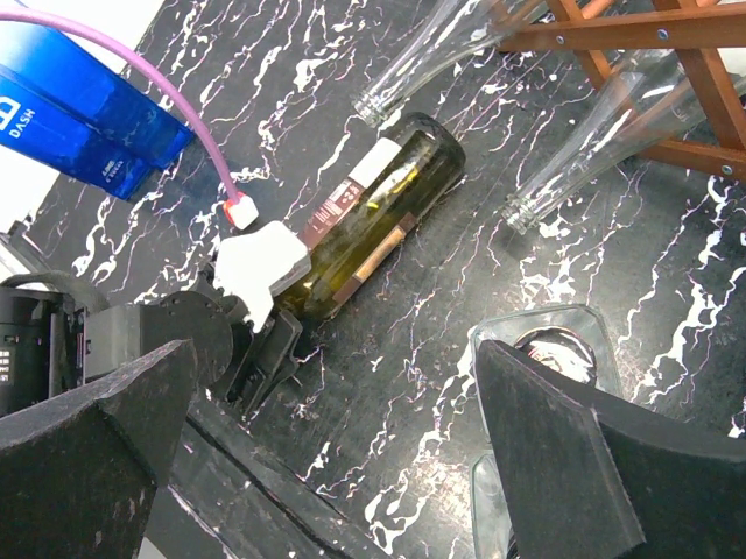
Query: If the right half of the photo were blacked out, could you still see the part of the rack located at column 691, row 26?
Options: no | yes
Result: no
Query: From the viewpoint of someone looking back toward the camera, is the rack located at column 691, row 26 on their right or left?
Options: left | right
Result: left
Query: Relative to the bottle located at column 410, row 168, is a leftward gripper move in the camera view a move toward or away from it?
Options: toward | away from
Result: away from
